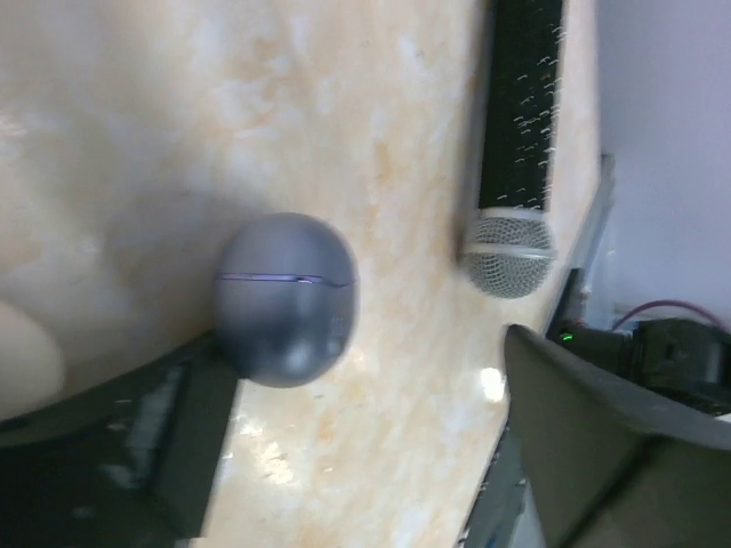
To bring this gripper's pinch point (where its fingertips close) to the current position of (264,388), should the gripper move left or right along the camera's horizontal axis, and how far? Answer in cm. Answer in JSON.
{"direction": "left", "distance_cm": 3.5}

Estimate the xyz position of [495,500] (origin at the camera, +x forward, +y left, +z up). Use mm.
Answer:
(400, -106, -185)

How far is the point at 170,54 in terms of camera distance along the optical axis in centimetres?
12.6

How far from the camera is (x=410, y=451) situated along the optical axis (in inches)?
10.59

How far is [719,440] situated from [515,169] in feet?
0.706

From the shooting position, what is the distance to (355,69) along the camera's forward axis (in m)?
0.189

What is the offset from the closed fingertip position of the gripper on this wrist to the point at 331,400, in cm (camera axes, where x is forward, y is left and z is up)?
(5.4, 1.4, -3.3)

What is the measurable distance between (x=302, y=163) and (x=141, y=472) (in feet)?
0.370

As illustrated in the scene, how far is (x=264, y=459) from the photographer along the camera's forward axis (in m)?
0.174

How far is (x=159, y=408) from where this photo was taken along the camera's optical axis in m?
0.094

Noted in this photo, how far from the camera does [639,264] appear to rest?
74.7 cm

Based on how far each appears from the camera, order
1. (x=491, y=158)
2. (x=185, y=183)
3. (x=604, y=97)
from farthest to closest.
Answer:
(x=604, y=97) → (x=491, y=158) → (x=185, y=183)

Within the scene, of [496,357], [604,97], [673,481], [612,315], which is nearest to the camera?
[673,481]

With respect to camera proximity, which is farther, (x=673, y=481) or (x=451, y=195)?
(x=451, y=195)

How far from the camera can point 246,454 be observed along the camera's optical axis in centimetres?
16.7

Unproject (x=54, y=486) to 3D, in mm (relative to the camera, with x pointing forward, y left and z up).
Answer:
(64, 41, -28)

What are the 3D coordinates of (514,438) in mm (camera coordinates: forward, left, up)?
(425, -129, -142)

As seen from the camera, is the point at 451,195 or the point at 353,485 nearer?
the point at 353,485

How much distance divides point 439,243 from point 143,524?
204 millimetres

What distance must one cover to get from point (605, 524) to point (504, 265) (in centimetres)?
18.6

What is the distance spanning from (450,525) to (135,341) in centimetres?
28.3

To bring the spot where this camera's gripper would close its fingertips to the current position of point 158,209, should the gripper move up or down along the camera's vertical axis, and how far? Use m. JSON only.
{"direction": "up", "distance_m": 0.036}

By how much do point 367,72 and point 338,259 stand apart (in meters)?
0.100

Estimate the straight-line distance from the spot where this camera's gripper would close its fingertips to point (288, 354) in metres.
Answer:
0.033

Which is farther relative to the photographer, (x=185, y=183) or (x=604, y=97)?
(x=604, y=97)

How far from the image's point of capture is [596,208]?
61.2 cm

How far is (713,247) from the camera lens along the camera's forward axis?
0.675 metres
